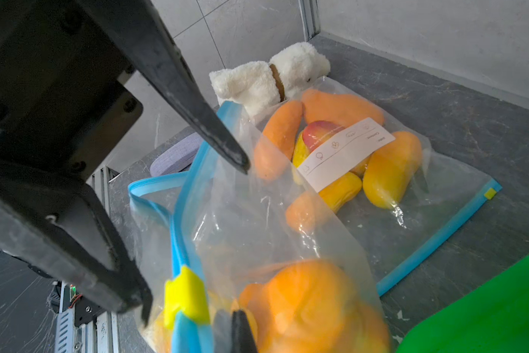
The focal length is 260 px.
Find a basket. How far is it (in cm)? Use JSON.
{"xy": [520, 344], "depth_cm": 23.1}
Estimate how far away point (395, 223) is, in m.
0.34
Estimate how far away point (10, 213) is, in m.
0.08
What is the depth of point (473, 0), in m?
0.39
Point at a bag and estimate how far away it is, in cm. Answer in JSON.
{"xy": [426, 191], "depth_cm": 33.5}
